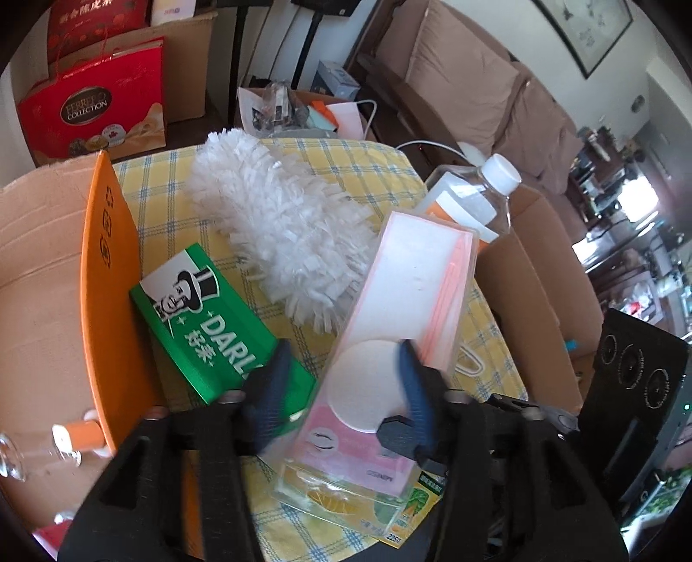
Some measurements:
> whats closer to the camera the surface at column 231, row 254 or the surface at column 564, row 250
surface at column 231, row 254
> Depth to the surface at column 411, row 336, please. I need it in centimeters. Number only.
12.7
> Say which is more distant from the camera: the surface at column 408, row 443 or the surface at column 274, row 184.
surface at column 274, row 184
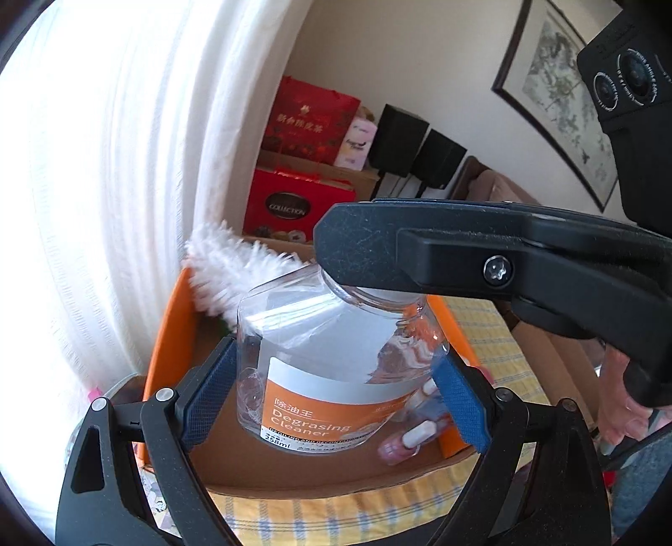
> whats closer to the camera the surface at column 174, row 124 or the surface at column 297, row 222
surface at column 174, row 124
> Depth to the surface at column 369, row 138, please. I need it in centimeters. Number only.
69.5
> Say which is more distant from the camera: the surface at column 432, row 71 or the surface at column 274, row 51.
surface at column 432, row 71
